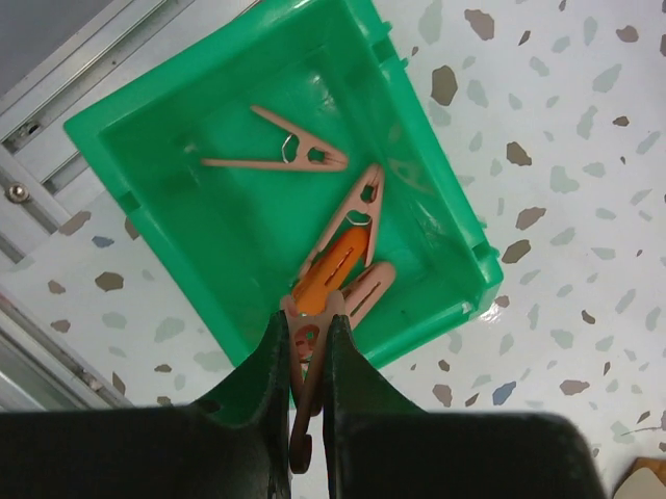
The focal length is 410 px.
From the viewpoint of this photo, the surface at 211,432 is 4.2 centimeters away.
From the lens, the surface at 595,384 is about 29.1 centimeters away.
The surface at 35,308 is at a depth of 23.9 centimeters.
